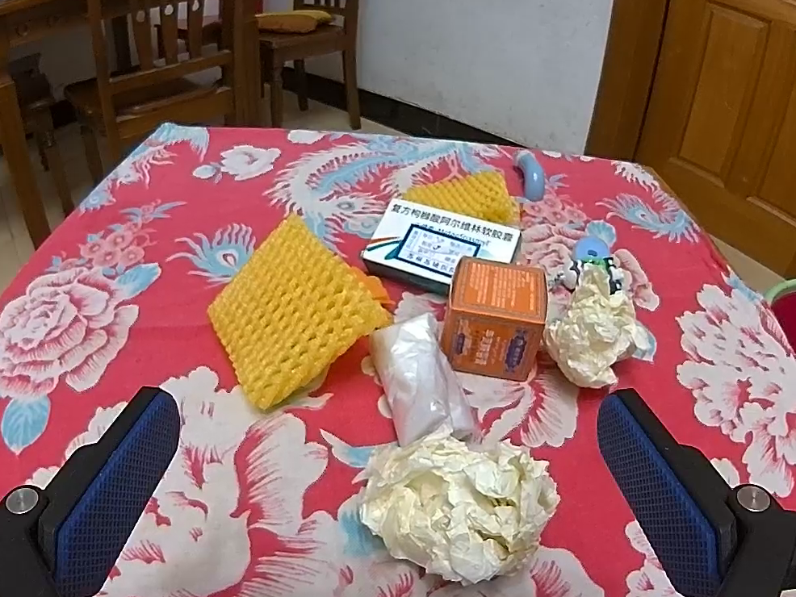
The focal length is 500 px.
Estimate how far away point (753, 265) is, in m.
1.323
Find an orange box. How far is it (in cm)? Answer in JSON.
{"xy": [495, 320], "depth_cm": 23.3}
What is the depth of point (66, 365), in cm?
23.6
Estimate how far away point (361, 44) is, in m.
1.940
